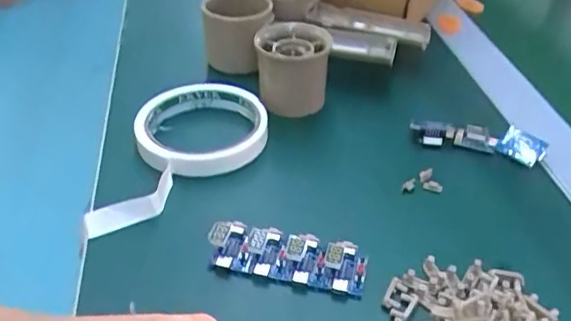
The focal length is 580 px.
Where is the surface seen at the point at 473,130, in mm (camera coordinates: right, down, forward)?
(130, -21, 400)

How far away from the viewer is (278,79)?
0.414 m

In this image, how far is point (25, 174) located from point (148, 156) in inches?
21.36

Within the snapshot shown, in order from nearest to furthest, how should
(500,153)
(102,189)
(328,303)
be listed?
(328,303) < (500,153) < (102,189)

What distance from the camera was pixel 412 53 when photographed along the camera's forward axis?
44.6 centimetres

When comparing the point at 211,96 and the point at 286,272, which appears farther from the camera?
the point at 211,96

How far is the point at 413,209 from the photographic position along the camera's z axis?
38.0 cm

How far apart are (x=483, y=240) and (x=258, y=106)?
177 mm

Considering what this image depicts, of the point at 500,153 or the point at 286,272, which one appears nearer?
the point at 286,272

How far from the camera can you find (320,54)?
41.6 cm

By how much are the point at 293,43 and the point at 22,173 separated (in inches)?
23.02

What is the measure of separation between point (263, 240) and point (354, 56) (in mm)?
182

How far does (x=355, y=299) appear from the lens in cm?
30.4

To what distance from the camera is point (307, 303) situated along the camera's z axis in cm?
30.6

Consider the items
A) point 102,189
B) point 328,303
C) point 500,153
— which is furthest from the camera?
point 102,189

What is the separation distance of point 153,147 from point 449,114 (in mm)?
211

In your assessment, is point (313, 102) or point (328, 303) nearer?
point (328, 303)

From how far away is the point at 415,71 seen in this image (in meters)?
0.451

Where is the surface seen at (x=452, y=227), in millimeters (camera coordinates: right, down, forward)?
(109, 44, 374)

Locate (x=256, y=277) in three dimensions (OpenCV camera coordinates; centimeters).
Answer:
(-1.6, 6.4, 31.2)

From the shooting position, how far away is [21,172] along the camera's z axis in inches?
33.26

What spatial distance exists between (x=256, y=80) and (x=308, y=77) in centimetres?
4.6

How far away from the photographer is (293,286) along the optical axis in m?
0.310
